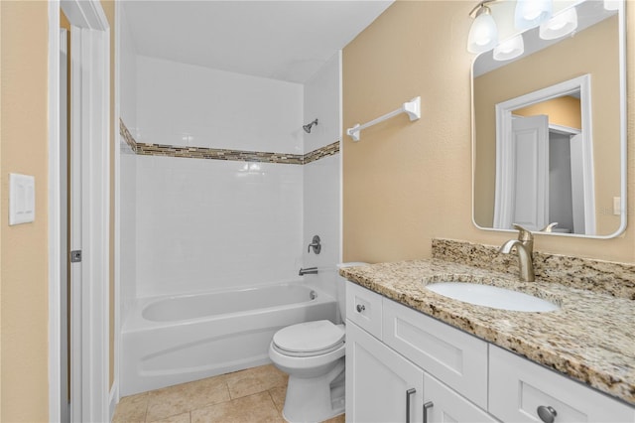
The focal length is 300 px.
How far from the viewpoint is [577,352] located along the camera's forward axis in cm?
55

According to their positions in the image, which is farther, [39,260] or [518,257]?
[518,257]

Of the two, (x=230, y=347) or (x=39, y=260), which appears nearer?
(x=39, y=260)

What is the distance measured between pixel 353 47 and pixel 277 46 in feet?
1.95

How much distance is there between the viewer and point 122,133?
186cm

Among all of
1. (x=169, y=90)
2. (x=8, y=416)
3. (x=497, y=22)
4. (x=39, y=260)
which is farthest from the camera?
(x=169, y=90)

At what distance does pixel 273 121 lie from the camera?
300 centimetres

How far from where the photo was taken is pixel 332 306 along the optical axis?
2410 mm

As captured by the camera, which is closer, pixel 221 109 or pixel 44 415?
pixel 44 415

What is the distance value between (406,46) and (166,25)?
5.28 feet

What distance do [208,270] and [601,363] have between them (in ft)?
8.77

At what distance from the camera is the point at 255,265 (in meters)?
2.91

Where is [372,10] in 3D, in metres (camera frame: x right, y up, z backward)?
(0.35, 1.28, -1.92)

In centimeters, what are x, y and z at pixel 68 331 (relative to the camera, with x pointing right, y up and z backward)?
(-122, -59, -148)

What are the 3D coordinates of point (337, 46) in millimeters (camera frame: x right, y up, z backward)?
(158, 1285, -2346)

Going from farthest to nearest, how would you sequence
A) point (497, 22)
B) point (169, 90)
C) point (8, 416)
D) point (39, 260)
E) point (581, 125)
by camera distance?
point (169, 90), point (497, 22), point (581, 125), point (39, 260), point (8, 416)

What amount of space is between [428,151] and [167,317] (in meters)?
2.34

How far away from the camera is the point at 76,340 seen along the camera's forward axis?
1.42 meters

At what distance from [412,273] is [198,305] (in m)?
2.07

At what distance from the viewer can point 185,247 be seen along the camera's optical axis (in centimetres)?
265

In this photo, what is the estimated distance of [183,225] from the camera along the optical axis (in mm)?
2641

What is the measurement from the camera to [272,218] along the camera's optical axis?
299 centimetres

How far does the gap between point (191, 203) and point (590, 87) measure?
104 inches
